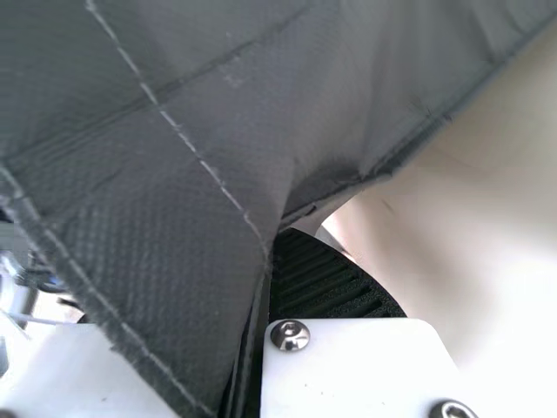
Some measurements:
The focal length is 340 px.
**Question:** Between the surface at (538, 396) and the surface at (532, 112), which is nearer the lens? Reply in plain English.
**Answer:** The surface at (538, 396) is nearer the lens.

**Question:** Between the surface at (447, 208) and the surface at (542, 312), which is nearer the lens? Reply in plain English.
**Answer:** The surface at (542, 312) is nearer the lens.

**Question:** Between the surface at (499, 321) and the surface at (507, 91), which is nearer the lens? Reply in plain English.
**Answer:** The surface at (499, 321) is nearer the lens.

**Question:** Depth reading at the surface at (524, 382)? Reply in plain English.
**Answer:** Depth: 20.7 cm.

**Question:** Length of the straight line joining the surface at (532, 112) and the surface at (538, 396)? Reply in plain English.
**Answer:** Around 20.4 cm, point to point.

